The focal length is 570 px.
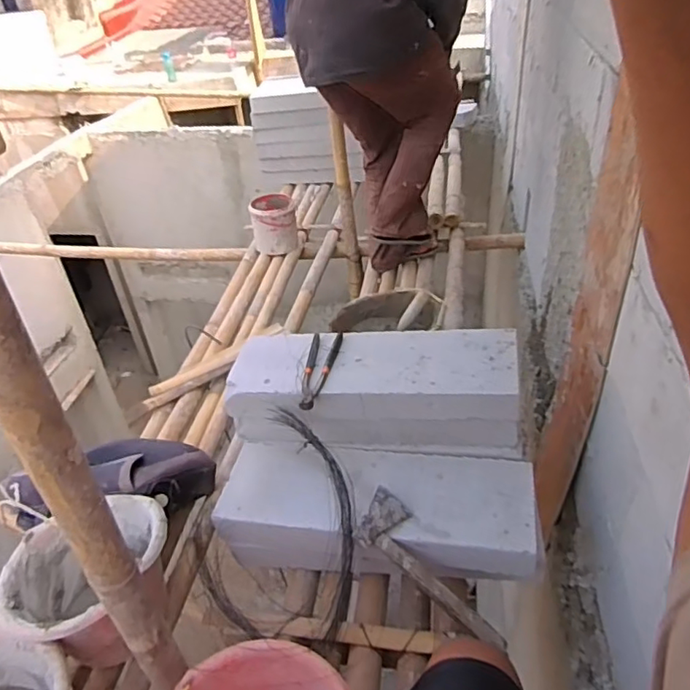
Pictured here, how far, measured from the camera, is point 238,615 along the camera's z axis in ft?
3.471

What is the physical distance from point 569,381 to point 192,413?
38.98 inches

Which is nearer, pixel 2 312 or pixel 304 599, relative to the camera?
pixel 2 312

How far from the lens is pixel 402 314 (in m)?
1.543

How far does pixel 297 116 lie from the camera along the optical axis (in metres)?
2.744

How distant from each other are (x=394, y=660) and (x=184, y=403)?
911mm

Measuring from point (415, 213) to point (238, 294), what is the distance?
2.316 ft

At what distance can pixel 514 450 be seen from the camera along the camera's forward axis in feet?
3.699

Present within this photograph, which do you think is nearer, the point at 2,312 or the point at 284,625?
the point at 2,312

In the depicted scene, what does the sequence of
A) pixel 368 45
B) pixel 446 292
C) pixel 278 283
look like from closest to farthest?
pixel 368 45 < pixel 446 292 < pixel 278 283

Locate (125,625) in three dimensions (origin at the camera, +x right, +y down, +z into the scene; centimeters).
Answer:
(-30.4, 38.9, 78.0)

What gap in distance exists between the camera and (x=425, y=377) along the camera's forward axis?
3.640 ft

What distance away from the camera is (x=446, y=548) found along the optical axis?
1.038 metres

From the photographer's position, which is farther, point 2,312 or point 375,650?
point 375,650

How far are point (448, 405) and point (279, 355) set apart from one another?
1.253 feet

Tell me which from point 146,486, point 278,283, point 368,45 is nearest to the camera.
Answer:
point 146,486

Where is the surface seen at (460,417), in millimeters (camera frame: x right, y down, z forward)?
(221, 139, 1092)

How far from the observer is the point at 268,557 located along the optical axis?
1.112 metres

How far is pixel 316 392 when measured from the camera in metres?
1.124

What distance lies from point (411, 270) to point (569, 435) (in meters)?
0.958

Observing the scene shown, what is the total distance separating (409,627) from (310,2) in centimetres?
151.4

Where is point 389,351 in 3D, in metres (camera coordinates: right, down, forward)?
(0.094, 0.014, 1.186)

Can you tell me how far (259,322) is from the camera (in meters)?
1.959
